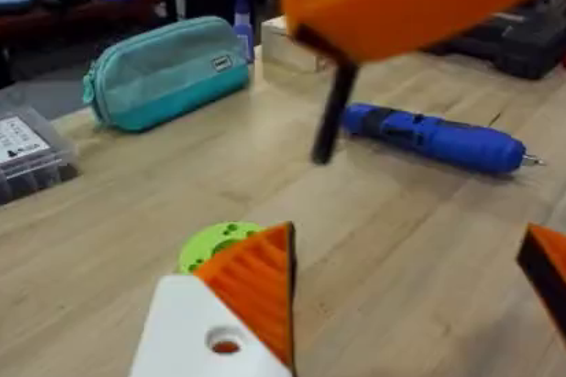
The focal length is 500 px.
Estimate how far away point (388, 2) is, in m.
0.07
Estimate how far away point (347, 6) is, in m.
0.07
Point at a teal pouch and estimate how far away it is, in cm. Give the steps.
Pixel: (162, 70)
Edge pixels: (149, 32), (183, 114)
Size in pixels = sqrt((183 - 149)**2 + (114 - 32)**2) = 89 px
Real size ~ 10.4 cm
Depth = focal length * real size / size in pixels = 500 * 10.4 / 89 = 58.4 cm
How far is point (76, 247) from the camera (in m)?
0.44
